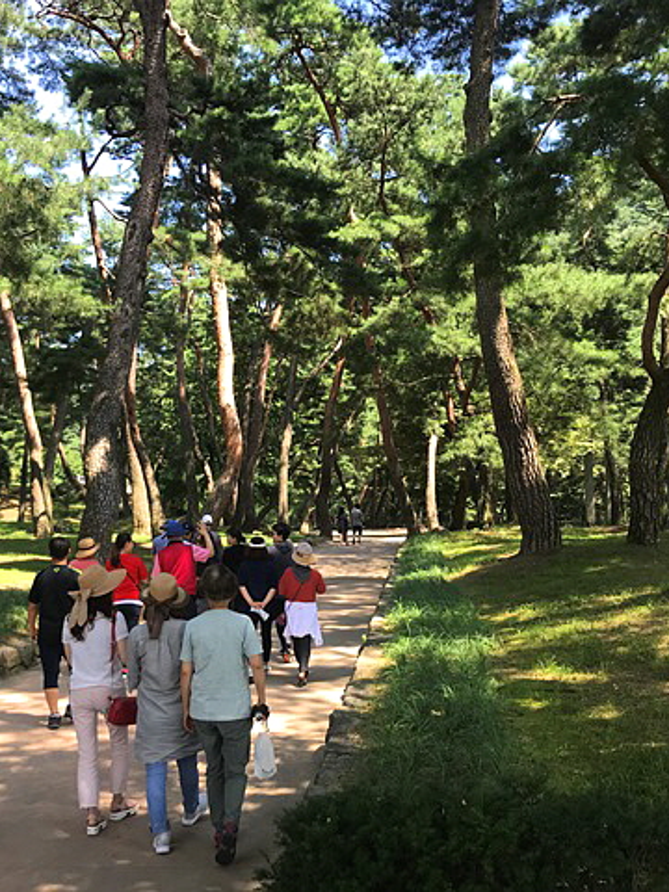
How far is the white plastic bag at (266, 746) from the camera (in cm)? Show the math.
Edge pixels: (263, 719), (266, 780)
True size ≈ 34.2 cm
Size in pixels = √((266 - 263)² + (780 - 719)²) = 61 px
Focal length ≈ 960 px
Distance from the camera = focal length × true size / size in pixels = 960 × 34.2 / 61 = 538.2 cm
